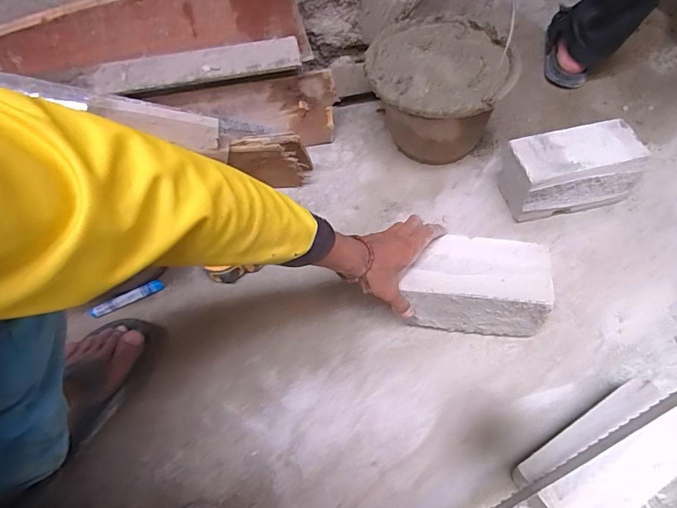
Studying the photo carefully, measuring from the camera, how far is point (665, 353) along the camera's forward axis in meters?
0.540

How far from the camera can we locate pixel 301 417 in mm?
557

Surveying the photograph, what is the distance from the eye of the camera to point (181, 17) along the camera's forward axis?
0.737 meters

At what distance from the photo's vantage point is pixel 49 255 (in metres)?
0.254

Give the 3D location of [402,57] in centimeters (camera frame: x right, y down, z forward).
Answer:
(11.1, -32.9, 71.9)

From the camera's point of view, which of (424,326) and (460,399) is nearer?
(460,399)

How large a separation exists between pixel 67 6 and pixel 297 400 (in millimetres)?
703

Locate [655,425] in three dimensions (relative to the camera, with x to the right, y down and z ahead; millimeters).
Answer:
(360, 195, 440)

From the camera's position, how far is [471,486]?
48.4 cm

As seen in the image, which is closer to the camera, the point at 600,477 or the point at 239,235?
the point at 239,235

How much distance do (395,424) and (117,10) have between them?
75.5 centimetres

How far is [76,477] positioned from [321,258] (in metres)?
0.421

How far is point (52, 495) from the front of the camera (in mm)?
544

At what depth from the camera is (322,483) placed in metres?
0.511

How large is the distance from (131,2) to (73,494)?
70.5 centimetres

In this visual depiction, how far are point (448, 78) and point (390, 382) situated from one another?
18.80 inches

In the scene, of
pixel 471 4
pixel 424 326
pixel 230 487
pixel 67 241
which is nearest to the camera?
pixel 67 241

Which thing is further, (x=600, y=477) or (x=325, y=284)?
(x=325, y=284)

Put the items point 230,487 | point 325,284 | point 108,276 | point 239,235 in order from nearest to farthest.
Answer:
point 108,276, point 239,235, point 230,487, point 325,284

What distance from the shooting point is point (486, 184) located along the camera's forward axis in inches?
28.76

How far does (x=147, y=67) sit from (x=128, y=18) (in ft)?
0.240

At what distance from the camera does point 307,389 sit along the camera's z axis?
576mm

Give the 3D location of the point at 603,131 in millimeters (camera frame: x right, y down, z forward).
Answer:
(427, -197, 651)
